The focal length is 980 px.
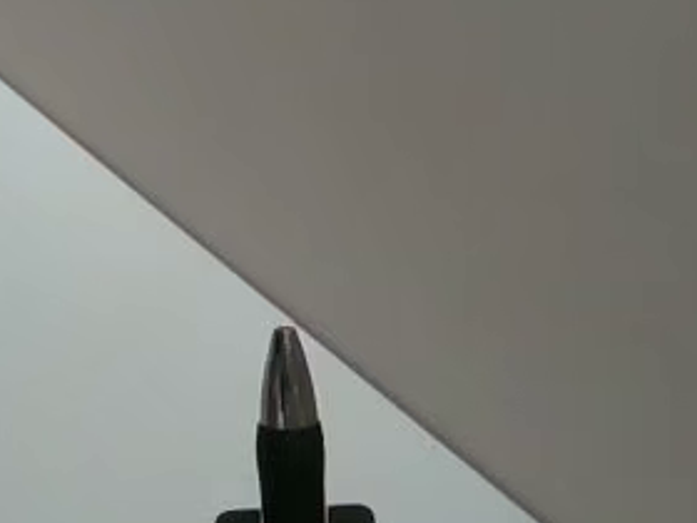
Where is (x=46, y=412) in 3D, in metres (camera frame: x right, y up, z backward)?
(-0.125, -0.062, -0.397)

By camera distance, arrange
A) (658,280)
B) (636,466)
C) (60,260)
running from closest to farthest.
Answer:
(658,280), (636,466), (60,260)

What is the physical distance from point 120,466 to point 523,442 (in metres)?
0.172

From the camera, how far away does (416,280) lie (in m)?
0.421

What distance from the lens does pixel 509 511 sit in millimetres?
447

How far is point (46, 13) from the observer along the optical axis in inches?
18.45

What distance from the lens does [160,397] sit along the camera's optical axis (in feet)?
1.380

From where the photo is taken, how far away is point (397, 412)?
46.2 cm

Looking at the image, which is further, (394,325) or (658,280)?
(394,325)

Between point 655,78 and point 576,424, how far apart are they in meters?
0.154

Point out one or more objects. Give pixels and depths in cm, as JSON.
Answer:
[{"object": "silver-tipped pen", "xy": [282, 469], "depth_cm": 15.2}]

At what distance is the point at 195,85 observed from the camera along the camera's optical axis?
437mm

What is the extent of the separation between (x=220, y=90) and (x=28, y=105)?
0.133 m

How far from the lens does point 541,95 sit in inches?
13.66

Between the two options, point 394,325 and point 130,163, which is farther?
point 130,163

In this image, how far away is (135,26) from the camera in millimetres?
439

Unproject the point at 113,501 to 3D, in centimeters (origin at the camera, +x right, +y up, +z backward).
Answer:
(-9.3, -9.5, -38.4)

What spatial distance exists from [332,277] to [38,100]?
18.7 centimetres
